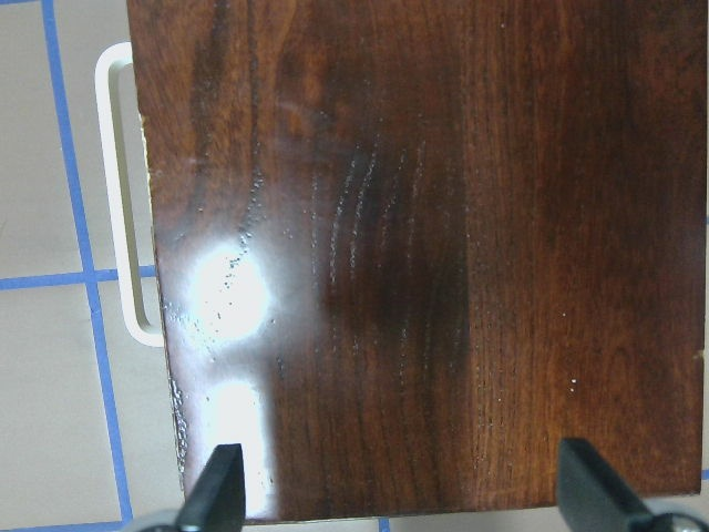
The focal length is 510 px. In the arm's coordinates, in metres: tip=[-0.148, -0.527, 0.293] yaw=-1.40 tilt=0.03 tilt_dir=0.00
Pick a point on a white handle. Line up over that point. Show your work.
White handle: at (116, 58)
Where the gripper would land: (383, 371)
Error right in the image ≈ -0.139 m
Error up in the image ≈ 0.164 m
Image right, in the arm's axes = (cos(yaw), sin(yaw)) = (cos(-1.40), sin(-1.40)) = (0.170, -0.985)
Image up, in the arm's axes = (-sin(yaw), cos(yaw)) = (0.985, 0.170)
Move = error right * image right + error up * image up = -0.139 * (0.170, -0.985) + 0.164 * (0.985, 0.170) = (0.138, 0.165) m
Target = tip + move = (-0.148, -0.527) + (0.138, 0.165) = (-0.010, -0.362) m
Length of the move = sqrt(0.138^2 + 0.165^2) = 0.215 m
Already lined up (within 0.02 m)? 0.215 >= 0.02, so no
